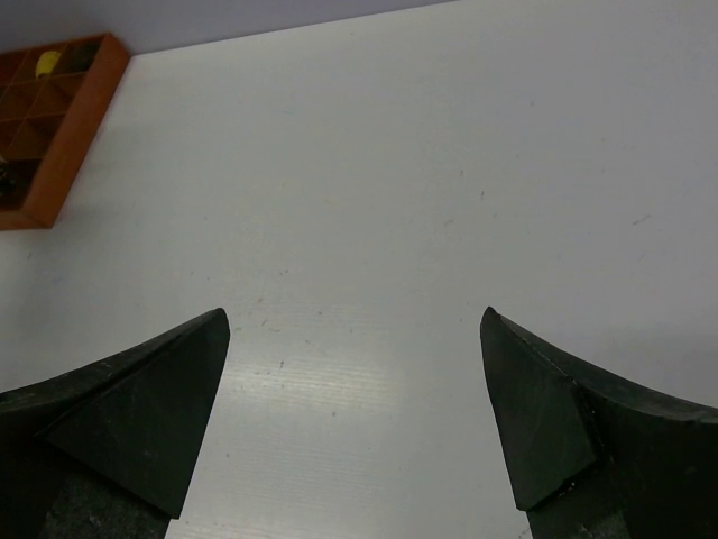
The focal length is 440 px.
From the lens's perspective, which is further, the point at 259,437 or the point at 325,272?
the point at 325,272

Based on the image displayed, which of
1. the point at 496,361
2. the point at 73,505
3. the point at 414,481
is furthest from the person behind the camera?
the point at 414,481

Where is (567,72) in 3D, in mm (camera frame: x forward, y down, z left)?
(501, -223, -228)

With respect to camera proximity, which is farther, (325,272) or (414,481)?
(325,272)

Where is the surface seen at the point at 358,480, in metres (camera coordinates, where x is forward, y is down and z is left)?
(0.377, 0.183, 0.008)

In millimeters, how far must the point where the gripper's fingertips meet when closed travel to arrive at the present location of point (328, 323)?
301

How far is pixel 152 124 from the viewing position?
0.659m

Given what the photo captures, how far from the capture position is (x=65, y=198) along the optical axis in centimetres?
63.9

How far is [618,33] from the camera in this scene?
506 millimetres

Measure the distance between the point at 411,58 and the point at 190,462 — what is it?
570mm

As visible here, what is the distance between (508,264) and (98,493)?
1.290ft

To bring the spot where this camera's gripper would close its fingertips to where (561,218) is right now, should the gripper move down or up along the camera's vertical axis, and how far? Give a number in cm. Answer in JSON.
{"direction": "up", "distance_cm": 6.6}

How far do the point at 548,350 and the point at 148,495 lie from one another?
9.7 centimetres

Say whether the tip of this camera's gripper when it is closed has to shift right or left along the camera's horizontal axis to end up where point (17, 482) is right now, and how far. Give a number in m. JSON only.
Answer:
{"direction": "left", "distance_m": 0.045}

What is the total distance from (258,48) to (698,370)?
67.9 cm

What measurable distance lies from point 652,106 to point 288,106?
0.431 metres

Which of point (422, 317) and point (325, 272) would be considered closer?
point (422, 317)

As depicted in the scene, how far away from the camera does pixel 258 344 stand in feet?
1.498

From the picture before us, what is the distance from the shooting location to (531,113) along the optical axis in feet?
1.605

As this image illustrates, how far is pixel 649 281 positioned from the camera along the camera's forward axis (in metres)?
0.384

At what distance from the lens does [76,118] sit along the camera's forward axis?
0.659 m

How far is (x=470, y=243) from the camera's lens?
443 millimetres

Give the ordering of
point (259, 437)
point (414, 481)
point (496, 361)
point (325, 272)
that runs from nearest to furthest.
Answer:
point (496, 361)
point (414, 481)
point (259, 437)
point (325, 272)

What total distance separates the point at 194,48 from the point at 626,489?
822mm

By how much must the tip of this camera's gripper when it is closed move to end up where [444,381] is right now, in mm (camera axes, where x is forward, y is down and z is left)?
(245, 83, -74)

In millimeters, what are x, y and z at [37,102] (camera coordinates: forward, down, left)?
(707, -266, 536)

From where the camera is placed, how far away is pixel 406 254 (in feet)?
1.497
